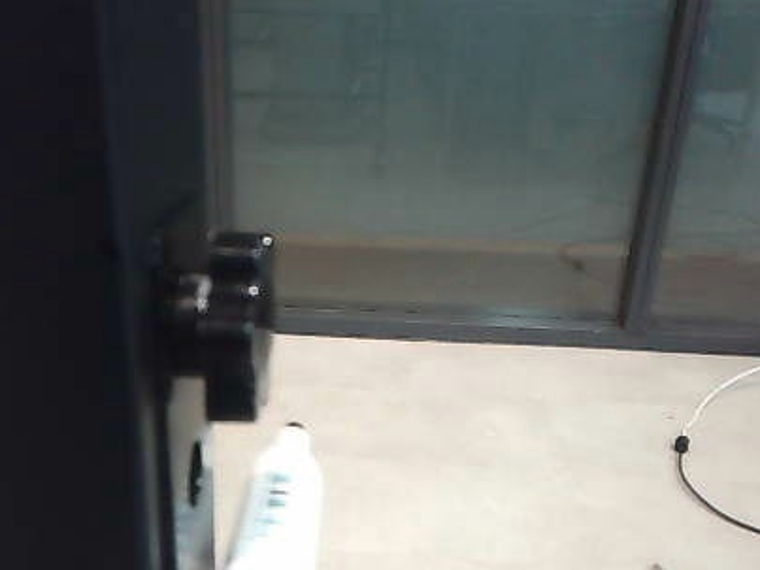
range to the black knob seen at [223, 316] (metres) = 0.094
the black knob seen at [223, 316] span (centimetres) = 2.2
